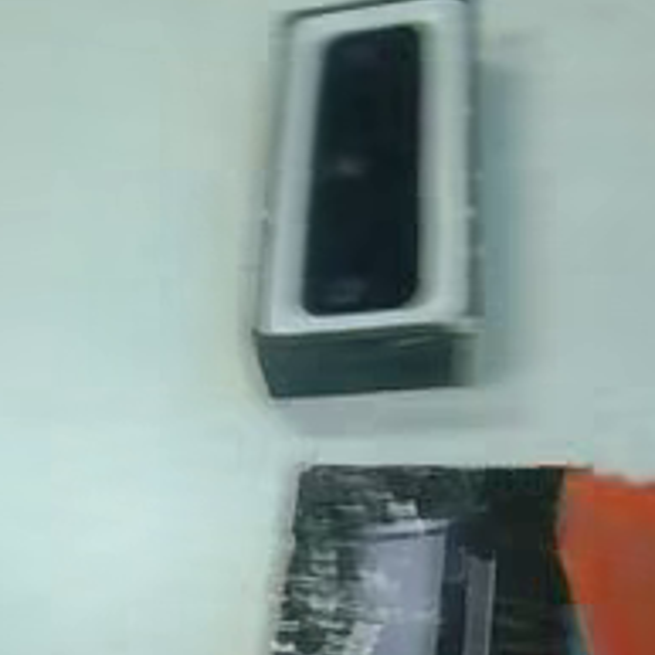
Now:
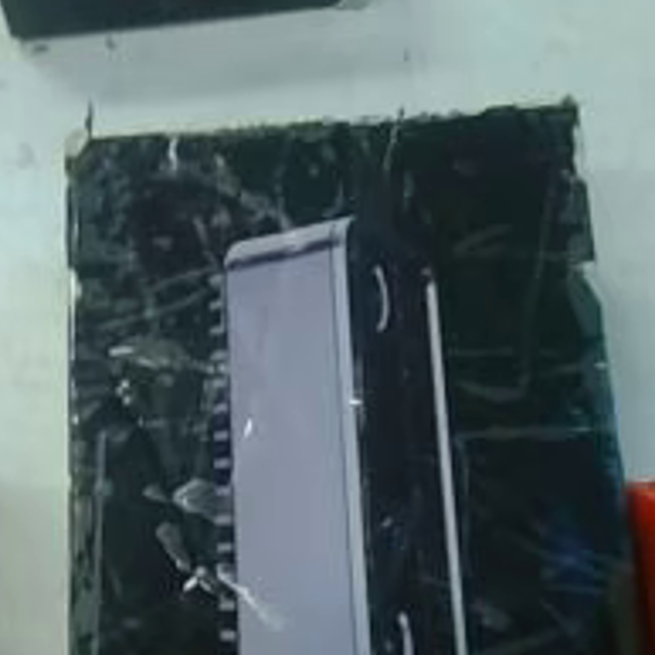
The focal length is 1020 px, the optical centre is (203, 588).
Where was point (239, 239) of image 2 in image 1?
[385, 523]
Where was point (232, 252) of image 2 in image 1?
[379, 531]
